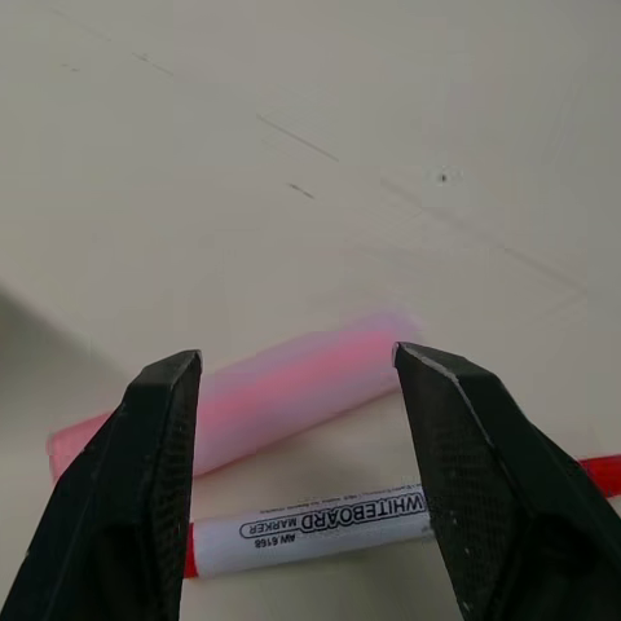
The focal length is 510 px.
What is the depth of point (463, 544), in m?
0.073
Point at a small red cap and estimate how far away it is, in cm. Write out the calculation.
Position in the image: (616, 475)
Edge pixels: (610, 455), (615, 494)
Span in the image = sqrt((615 - 610)^2 + (494 - 455)^2) = 39 px
Real span: about 1.0 cm
Distance = focal length * real span / span in the image = 510 * 1.0 / 39 = 13.1 cm
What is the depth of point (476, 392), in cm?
7.4
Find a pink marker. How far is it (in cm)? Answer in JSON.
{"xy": [317, 529], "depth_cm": 13.1}
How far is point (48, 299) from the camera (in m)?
0.181
